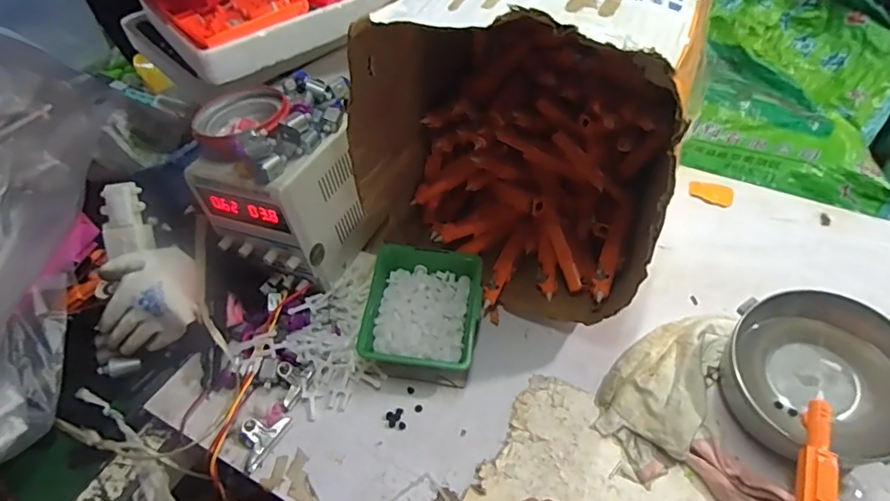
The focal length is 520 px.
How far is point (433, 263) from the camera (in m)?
0.511
